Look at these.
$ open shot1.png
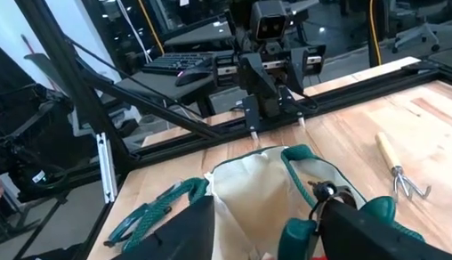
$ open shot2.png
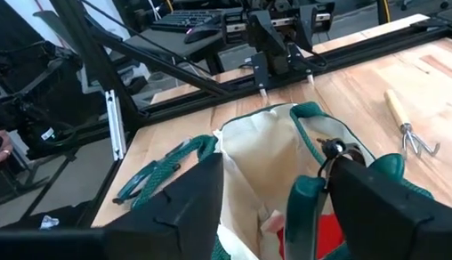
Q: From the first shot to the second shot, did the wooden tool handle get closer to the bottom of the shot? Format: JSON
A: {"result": "no"}
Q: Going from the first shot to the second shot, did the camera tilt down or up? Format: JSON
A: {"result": "down"}
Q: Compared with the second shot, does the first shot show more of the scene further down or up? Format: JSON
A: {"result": "up"}
